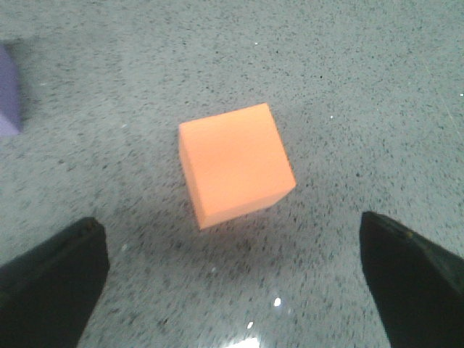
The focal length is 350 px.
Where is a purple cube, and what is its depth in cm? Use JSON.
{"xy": [9, 90], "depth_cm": 25.0}
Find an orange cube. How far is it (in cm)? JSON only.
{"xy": [235, 163], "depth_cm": 22.1}
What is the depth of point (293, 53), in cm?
32.2
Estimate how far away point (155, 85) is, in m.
0.296
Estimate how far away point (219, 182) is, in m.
0.215
